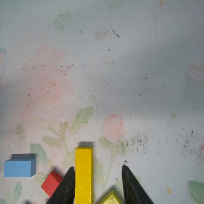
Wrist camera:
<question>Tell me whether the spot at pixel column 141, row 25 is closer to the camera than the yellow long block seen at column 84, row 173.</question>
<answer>nope</answer>
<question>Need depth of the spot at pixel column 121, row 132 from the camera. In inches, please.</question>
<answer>8.4 in</answer>
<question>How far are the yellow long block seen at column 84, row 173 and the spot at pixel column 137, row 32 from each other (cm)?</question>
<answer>27.1 cm</answer>
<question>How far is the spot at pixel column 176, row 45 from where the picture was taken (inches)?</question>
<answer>8.9 in</answer>
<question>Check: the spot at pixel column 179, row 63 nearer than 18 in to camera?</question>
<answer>yep</answer>
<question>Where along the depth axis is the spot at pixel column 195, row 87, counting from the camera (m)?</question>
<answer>0.211 m</answer>
